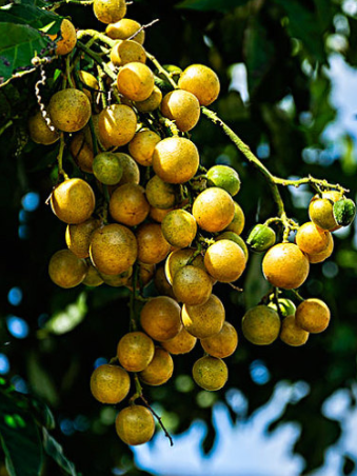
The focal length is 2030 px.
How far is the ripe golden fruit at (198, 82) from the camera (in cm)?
106.9
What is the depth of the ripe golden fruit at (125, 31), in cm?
110.2
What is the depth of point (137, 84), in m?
1.035
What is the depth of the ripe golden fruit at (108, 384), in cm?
105.6
